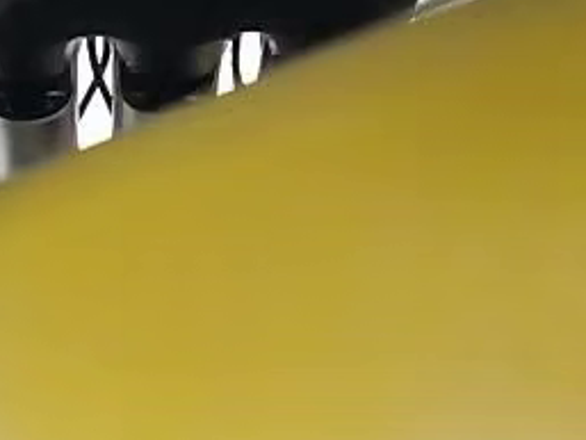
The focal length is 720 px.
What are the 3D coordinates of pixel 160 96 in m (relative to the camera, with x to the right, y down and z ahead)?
(-0.021, -0.020, 0.121)

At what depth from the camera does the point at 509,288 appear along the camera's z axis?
0.054 meters

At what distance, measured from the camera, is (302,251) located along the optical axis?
0.056 meters

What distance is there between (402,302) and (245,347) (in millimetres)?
12

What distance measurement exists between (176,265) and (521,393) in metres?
0.026

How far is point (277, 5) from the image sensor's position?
7.8 centimetres

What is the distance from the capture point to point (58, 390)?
6.2 centimetres

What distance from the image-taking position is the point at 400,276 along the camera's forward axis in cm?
5.5

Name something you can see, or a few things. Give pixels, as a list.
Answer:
- plate [422, 336]

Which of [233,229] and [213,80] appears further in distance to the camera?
[213,80]

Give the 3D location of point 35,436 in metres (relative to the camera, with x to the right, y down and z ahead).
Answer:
(-0.024, 0.021, 0.064)

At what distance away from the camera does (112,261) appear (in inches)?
2.32

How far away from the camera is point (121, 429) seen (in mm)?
61

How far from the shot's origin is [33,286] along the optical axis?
0.200 ft

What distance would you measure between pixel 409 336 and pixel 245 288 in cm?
1.2

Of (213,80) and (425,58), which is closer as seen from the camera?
(425,58)
